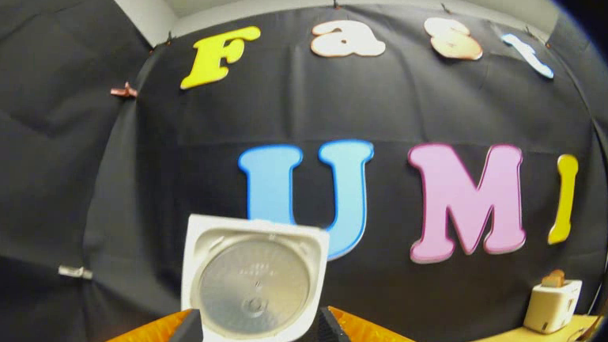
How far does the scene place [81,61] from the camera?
536 millimetres

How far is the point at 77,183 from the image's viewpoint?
49.7 cm

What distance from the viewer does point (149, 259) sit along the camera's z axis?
594mm

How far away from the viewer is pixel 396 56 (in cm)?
71.3

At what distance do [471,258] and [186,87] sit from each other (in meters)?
1.08

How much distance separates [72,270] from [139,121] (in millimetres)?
639

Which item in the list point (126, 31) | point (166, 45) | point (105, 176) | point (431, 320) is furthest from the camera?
point (166, 45)

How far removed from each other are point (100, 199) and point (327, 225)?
0.65m

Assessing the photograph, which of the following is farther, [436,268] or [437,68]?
[437,68]

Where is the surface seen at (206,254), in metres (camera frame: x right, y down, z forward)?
(-0.140, 0.137, 0.331)

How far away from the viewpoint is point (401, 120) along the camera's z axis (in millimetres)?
625

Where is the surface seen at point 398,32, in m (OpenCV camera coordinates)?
(0.364, -0.576, 0.759)

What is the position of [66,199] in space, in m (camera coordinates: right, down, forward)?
(-0.617, 0.063, 0.444)

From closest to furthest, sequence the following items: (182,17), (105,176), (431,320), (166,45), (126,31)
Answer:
(431,320) → (105,176) → (126,31) → (166,45) → (182,17)

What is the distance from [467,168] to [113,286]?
3.290 feet

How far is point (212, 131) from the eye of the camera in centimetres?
72.0

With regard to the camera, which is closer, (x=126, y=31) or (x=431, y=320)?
(x=431, y=320)

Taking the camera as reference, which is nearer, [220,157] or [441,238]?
[441,238]

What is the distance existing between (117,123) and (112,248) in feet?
1.64

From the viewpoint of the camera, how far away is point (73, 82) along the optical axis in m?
0.51

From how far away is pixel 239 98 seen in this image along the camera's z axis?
75.7cm

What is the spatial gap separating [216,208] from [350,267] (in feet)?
1.25

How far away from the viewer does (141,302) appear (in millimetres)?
508
